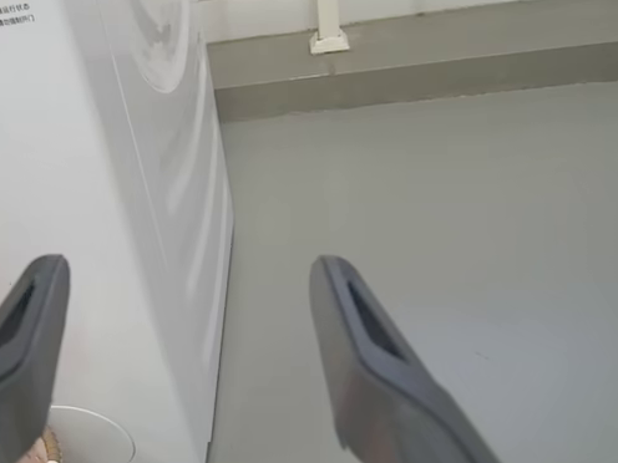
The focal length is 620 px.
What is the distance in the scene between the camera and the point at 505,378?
692 mm

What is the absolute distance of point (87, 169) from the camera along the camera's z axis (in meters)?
0.364

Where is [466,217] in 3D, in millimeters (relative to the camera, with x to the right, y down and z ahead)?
(212, -21, 925)

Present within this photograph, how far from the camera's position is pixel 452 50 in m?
1.230

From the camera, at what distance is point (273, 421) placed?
2.151 ft

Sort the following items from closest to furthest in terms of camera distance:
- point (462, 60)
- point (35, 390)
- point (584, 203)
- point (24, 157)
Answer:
point (35, 390) < point (24, 157) < point (584, 203) < point (462, 60)

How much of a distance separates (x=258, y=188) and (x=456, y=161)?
316 millimetres

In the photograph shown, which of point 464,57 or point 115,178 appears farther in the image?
point 464,57

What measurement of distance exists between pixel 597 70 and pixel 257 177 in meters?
0.641

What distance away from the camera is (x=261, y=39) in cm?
136.4

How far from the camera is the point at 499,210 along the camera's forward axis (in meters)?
0.929

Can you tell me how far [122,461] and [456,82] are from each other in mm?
933

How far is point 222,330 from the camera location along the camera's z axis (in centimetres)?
73.5

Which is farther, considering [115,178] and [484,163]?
[484,163]

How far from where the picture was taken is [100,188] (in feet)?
1.223

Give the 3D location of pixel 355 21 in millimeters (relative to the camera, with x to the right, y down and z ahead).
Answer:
(95, -463, 1391)

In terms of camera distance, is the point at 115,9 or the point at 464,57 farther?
the point at 464,57

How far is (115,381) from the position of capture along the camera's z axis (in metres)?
0.482

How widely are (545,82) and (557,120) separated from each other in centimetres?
12.8

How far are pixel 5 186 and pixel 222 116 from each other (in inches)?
34.62

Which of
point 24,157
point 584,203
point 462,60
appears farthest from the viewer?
point 462,60

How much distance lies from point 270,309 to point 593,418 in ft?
1.159

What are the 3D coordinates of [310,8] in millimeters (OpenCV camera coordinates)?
(-1, -475, 1319)
